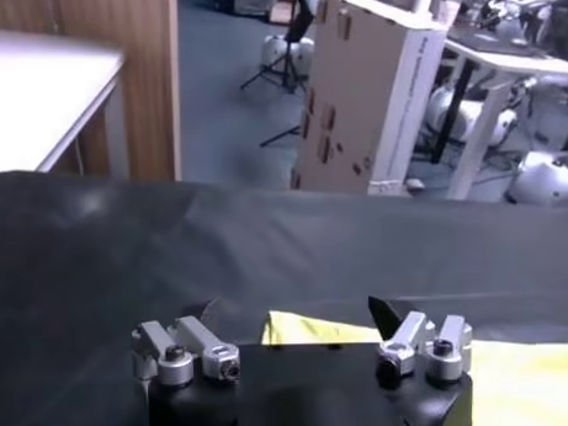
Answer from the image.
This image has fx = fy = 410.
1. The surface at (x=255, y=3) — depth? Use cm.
Maybe 558.6 cm.
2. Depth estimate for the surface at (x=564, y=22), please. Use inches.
Its depth is about 158.7 in.
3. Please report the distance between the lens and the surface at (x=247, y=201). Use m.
0.416 m or so.
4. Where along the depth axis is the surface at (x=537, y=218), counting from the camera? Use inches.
Roughly 18.3 in from the viewpoint.
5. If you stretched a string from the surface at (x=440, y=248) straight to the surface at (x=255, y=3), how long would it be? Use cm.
roughly 599.8 cm
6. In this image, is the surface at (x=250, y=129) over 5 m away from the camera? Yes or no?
no
